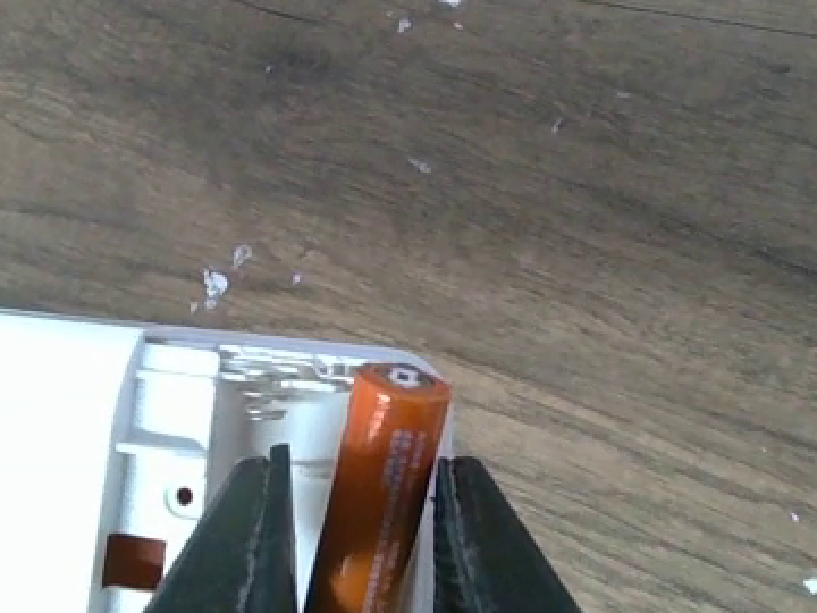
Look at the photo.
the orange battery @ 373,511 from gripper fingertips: 9 mm.
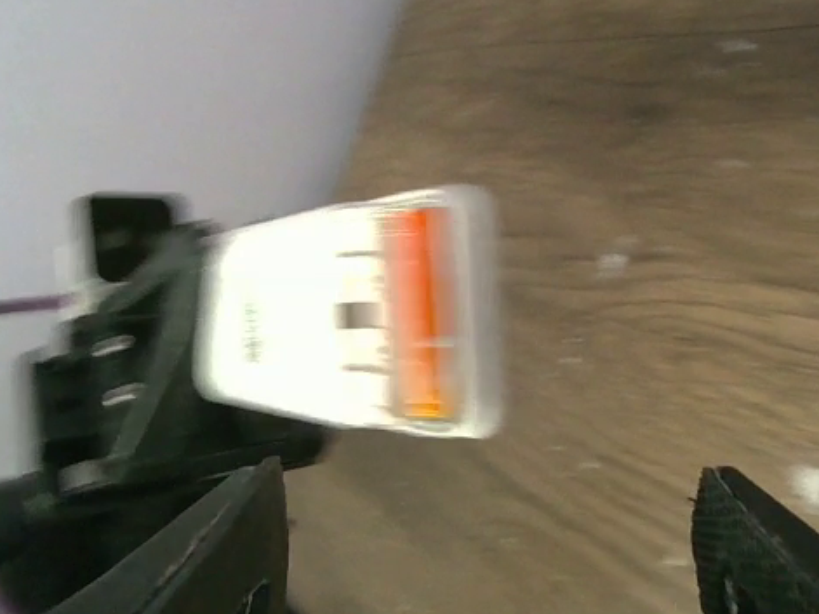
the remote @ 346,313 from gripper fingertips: 76 mm.
